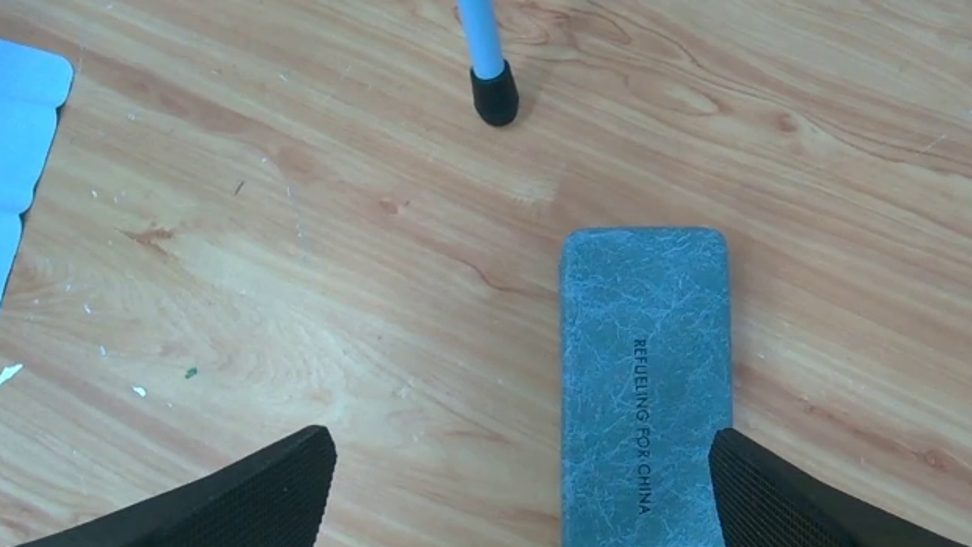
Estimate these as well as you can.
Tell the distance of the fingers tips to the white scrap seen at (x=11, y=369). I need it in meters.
0.289

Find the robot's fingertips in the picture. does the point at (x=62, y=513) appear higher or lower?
lower

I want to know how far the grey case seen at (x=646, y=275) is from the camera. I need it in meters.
0.263

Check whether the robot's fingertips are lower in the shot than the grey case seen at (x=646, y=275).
yes

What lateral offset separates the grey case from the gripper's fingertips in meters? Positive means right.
0.045

